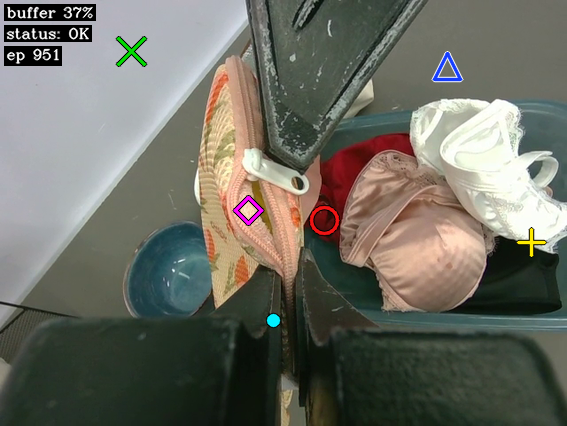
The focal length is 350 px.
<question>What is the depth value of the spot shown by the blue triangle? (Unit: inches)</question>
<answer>21.1</answer>
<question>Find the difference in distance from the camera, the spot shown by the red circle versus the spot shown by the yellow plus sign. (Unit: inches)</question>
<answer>5.6</answer>
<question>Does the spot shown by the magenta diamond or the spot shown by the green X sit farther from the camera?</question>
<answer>spot shown by the green X</answer>
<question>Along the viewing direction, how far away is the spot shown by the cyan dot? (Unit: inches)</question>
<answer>3.0</answer>
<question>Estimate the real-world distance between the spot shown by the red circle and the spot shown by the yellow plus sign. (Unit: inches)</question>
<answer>8.8</answer>
